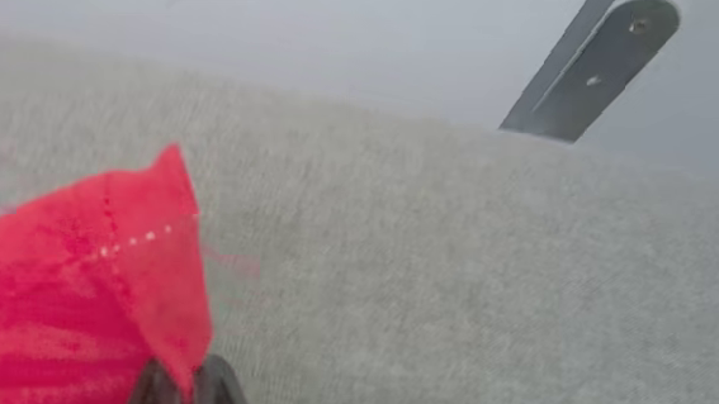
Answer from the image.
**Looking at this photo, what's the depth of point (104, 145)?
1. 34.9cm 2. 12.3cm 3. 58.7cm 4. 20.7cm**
4.

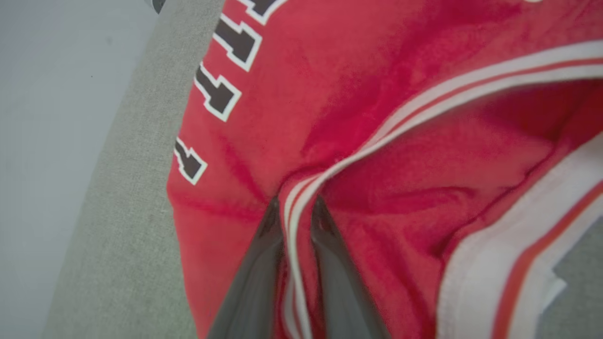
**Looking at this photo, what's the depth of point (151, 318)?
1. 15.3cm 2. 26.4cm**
1.

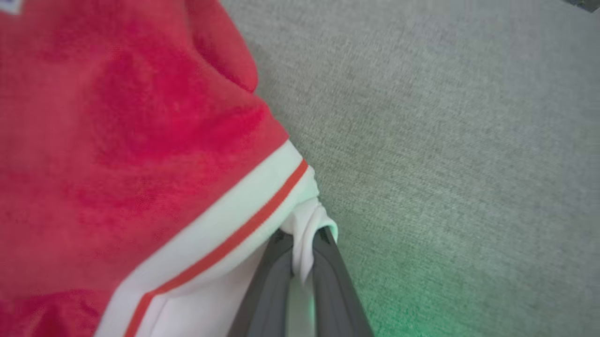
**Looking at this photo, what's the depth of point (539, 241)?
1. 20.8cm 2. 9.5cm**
2.

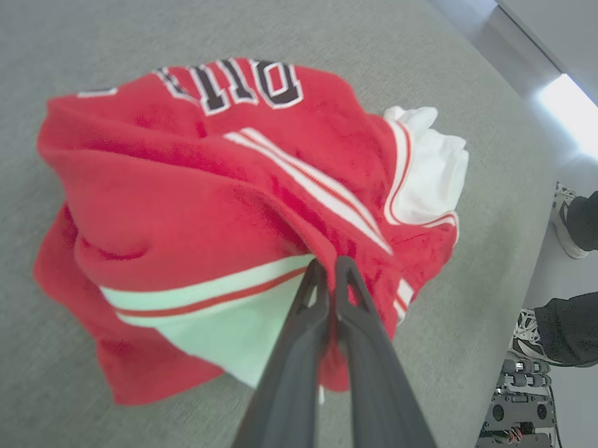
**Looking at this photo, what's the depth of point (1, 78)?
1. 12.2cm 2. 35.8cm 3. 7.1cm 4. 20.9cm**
4.

